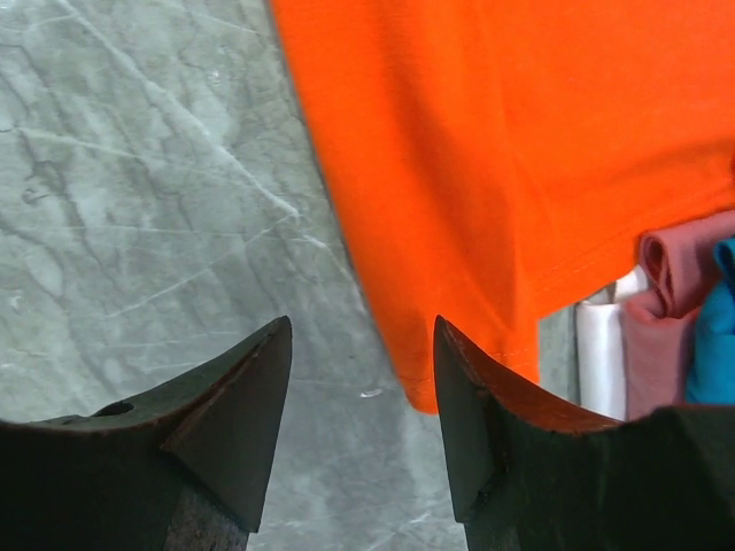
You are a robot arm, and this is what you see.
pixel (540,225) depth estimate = 17.2 centimeters
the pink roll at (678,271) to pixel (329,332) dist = 13.6 centimeters
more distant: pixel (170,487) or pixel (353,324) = pixel (353,324)
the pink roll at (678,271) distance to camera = 17.3 centimeters
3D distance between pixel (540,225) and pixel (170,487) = 15.0 centimeters
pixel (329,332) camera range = 17.0 centimeters
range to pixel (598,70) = 15.3 centimeters
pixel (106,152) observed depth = 12.5 centimeters
